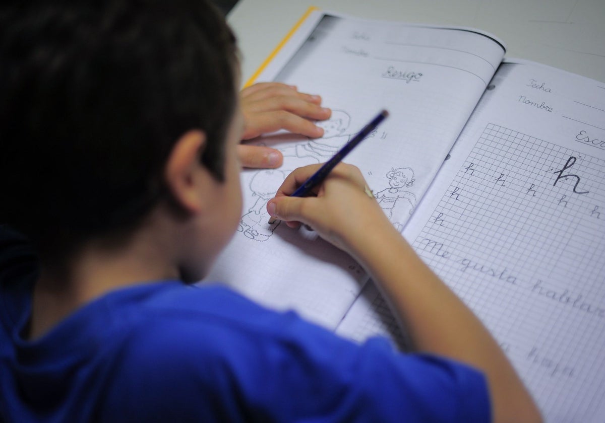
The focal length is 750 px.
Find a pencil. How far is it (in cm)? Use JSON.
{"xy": [335, 159], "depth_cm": 56.5}
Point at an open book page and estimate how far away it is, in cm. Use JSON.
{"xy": [384, 157], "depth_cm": 60.4}
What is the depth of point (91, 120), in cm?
41.0
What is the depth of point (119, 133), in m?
0.415
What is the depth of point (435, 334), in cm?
48.9
